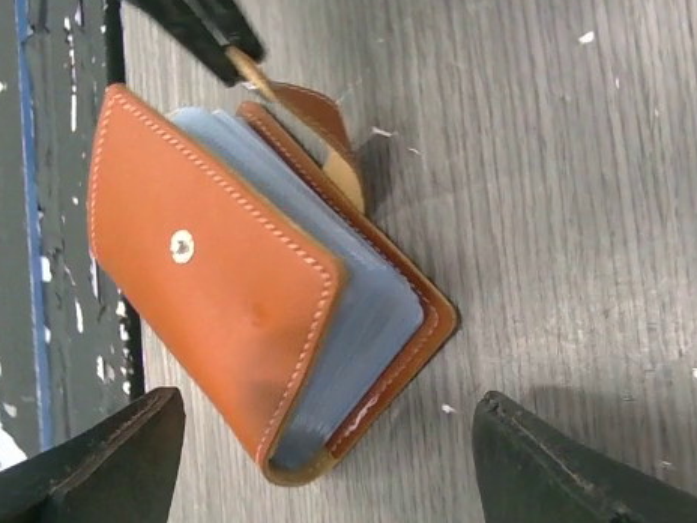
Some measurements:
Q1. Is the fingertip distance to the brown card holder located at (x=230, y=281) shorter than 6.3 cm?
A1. Yes

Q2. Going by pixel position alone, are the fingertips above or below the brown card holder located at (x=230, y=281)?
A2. Below

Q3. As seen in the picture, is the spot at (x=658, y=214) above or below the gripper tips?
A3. Above

